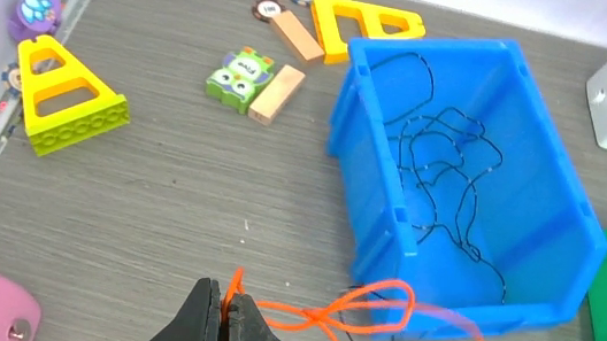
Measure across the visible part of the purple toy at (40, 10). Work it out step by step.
Actual size ≈ 5.6 cm
Edge pixels: (10, 17), (61, 6)
Apparent size = √((61 − 10)² + (17 − 6)²) = 52 px
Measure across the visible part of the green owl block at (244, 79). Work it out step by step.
Actual size ≈ 4.9 cm
Edge pixels: (223, 64), (259, 91)
Apparent size = √((259 − 223)² + (91 − 64)²) = 45 px
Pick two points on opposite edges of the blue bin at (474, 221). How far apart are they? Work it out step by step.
Actual size ≈ 24.8 cm
Edge pixels: (437, 41), (494, 334)
Apparent size = √((494 − 437)² + (334 − 41)²) = 298 px
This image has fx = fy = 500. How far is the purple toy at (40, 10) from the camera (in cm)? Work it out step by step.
Depth = focal length × actual size / apparent size = 500 × 5.6 / 52 = 53.8 cm
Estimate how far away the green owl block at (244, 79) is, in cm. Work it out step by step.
Depth = focal length × actual size / apparent size = 500 × 4.9 / 45 = 54.4 cm
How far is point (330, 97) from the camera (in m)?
0.531
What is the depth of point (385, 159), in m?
0.362
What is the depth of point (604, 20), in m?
0.594
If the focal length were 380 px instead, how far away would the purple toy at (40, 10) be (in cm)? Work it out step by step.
Depth = focal length × actual size / apparent size = 380 × 5.6 / 52 = 40.9 cm
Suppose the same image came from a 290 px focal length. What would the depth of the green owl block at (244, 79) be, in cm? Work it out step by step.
Depth = focal length × actual size / apparent size = 290 × 4.9 / 45 = 31.6 cm
